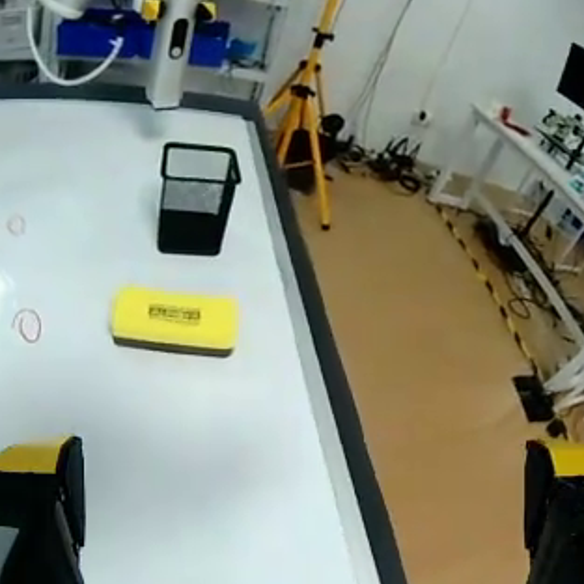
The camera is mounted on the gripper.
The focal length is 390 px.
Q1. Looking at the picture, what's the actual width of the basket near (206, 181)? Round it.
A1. Around 7 cm.

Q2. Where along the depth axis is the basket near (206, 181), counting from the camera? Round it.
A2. Around 36 cm.

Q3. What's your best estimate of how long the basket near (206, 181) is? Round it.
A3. Around 12 cm.

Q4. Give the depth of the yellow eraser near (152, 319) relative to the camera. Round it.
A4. Around 31 cm.

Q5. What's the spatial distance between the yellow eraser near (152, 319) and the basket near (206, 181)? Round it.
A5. Around 14 cm.

